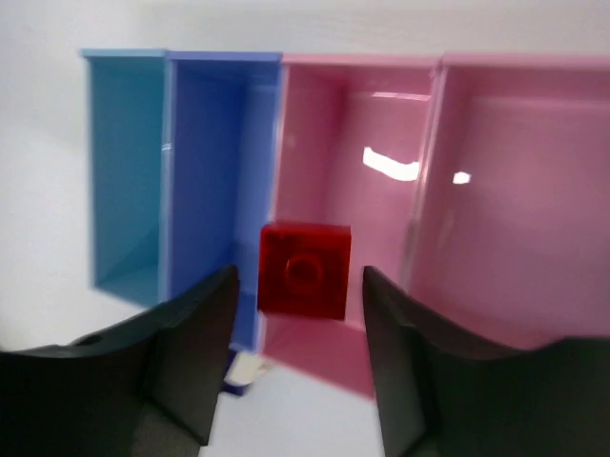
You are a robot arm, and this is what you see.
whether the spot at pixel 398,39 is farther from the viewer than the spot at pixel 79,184 no
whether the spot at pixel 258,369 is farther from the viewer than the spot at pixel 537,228 yes
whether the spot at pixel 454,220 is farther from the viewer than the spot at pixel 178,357 yes
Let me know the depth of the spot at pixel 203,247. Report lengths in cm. 26.3 centimeters
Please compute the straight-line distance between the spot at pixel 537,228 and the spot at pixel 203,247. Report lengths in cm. 21.0 centimeters
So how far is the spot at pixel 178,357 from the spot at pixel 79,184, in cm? 36.1 centimeters
